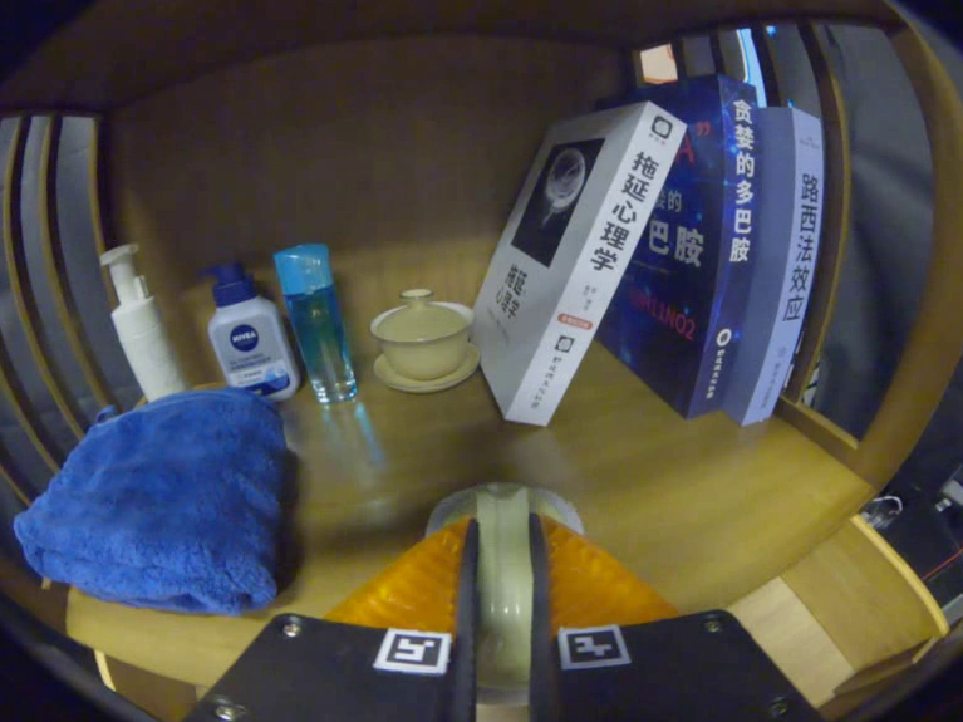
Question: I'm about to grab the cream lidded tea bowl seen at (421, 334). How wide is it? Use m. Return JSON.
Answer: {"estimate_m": 0.070}

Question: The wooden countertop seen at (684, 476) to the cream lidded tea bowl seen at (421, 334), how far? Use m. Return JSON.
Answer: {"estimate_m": 0.207}

